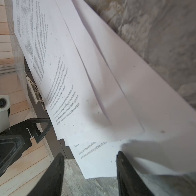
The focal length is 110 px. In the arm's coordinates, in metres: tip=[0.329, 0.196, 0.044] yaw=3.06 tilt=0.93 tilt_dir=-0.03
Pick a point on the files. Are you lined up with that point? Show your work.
Files: at (92, 85)
Where the gripper would land if it went straight down: (110, 140)
Gap right in the image ≈ -0.023 m
Gap up in the image ≈ 0.050 m
Image right, in the arm's axes = (cos(yaw), sin(yaw)) = (cos(3.06), sin(3.06)) = (-0.997, 0.082)
Image up, in the arm's axes = (-sin(yaw), cos(yaw)) = (-0.082, -0.997)
Move = gap right × image right + gap up × image up = -0.023 × (-0.997, 0.082) + 0.050 × (-0.082, -0.997) = (0.019, -0.052) m
New position = tip + move = (0.329, 0.196) + (0.019, -0.052) = (0.348, 0.144) m
Length of the move = √(0.019² + (-0.052)²) = 0.055 m
Lined up (within 0.02 m)? 0.055 ≥ 0.02, so no
